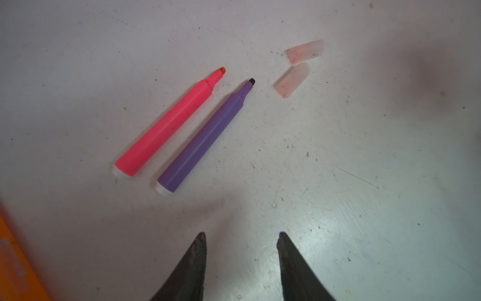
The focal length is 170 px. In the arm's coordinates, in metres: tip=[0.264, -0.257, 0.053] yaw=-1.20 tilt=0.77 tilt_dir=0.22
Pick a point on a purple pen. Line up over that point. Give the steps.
Purple pen: pixel (179, 168)
Going straight down, the gripper lands at: (233, 231)
Offset right in the image ≈ -0.043 m
Offset up in the image ≈ 0.045 m
Image right, in the arm's axes = (cos(yaw), sin(yaw)) = (cos(-1.20), sin(-1.20)) = (0.362, -0.932)
Image up, in the arm's axes = (-sin(yaw), cos(yaw)) = (0.932, 0.362)
Move = offset right × image right + offset up × image up = -0.043 × (0.362, -0.932) + 0.045 × (0.932, 0.362) = (0.026, 0.056) m
New position = tip + move = (0.264, -0.257) + (0.026, 0.056) = (0.290, -0.201) m
Distance to move = √(0.026² + 0.056²) = 0.062 m
Lined up before moving (within 0.02 m)? 0.062 ≥ 0.02, so no
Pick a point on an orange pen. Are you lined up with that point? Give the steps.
Orange pen: pixel (127, 165)
Going straight down, the gripper lands at: (233, 231)
Offset right in the image ≈ -0.080 m
Offset up in the image ≈ 0.046 m
Image right, in the arm's axes = (cos(yaw), sin(yaw)) = (cos(-1.20), sin(-1.20)) = (0.362, -0.932)
Image up, in the arm's axes = (-sin(yaw), cos(yaw)) = (0.932, 0.362)
Move = offset right × image right + offset up × image up = -0.080 × (0.362, -0.932) + 0.046 × (0.932, 0.362) = (0.014, 0.091) m
New position = tip + move = (0.264, -0.257) + (0.014, 0.091) = (0.278, -0.166) m
Distance to move = √(0.014² + 0.091²) = 0.092 m
Lined up (within 0.02 m)? 0.092 ≥ 0.02, so no
